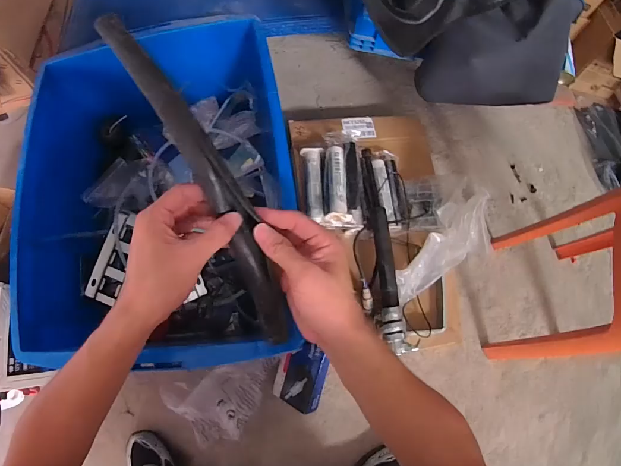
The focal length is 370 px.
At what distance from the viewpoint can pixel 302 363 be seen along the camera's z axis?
626 millimetres

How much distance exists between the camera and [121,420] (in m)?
0.619

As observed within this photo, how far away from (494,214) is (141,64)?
0.852 metres

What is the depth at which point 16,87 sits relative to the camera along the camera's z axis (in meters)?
0.519

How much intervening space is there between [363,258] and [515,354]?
18.66 inches

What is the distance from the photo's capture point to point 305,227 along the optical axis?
0.360m

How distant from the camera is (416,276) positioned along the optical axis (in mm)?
644

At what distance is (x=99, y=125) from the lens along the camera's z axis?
25.86 inches

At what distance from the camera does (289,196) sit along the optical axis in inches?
18.88

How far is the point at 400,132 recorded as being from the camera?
794mm

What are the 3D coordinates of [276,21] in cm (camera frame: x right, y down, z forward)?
(-5.7, -46.6, 71.0)

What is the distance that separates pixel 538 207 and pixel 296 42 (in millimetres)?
809

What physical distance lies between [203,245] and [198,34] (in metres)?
0.439

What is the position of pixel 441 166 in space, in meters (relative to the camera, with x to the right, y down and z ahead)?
(0.330, -0.163, 0.866)

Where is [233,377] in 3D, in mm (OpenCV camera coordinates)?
(-133, 260, 612)

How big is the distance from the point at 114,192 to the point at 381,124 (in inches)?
23.53

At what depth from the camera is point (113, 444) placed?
0.606 meters
